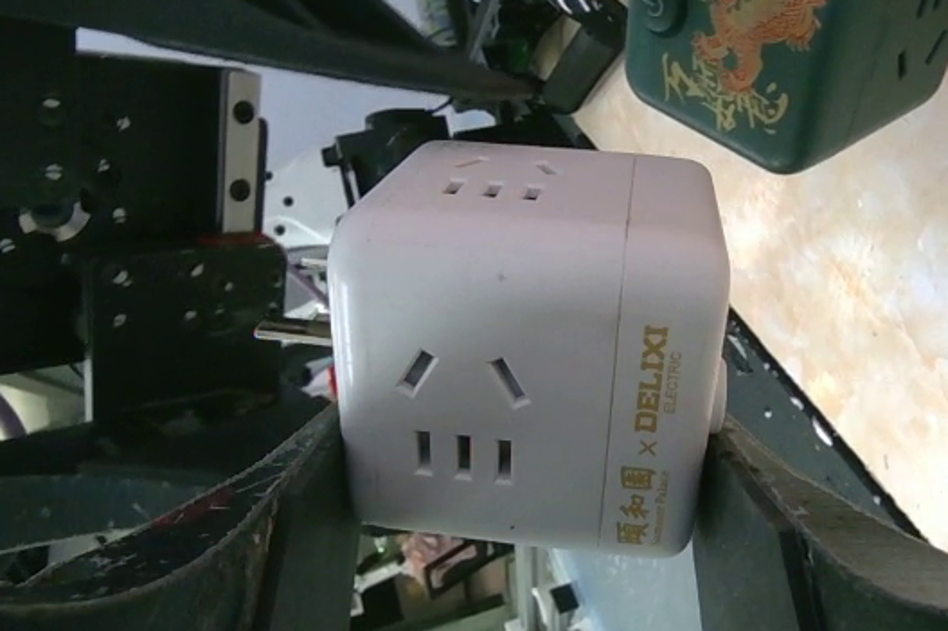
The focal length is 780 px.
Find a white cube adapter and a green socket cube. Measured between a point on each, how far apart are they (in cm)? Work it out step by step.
White cube adapter: pixel (529, 347), depth ≈ 10.9 cm
Green socket cube: pixel (790, 13), depth ≈ 14.7 cm
Gap in the image plane ≈ 7.8 cm
Depth gap = 14.7 - 10.9 = 3.8 cm
Distance = √(gap in the image plane² + depth gap²) = √(7.8² + 3.8²) = 8.7 cm
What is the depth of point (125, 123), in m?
0.183
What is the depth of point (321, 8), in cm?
16.6
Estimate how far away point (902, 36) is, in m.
0.158
